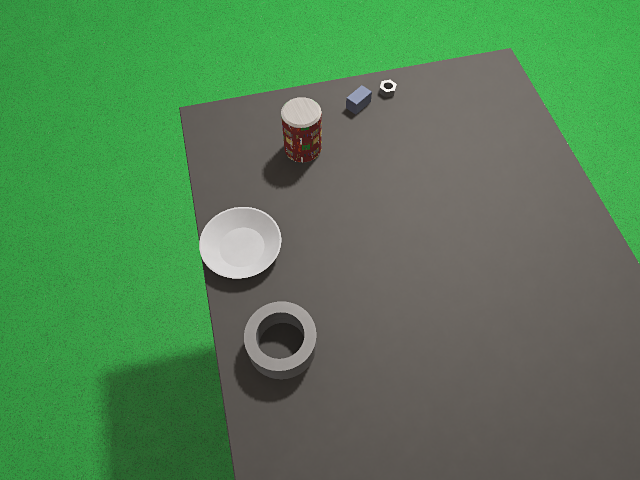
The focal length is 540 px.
**I want to know how far the block is from the camera. (Unit: mm)**
Its depth is about 1105 millimetres.

**i need the depth for the roll of tape
(Unit: mm)**
Around 877 millimetres.

**How big is the can along its longest side (mm)?**
It comes to about 124 millimetres.

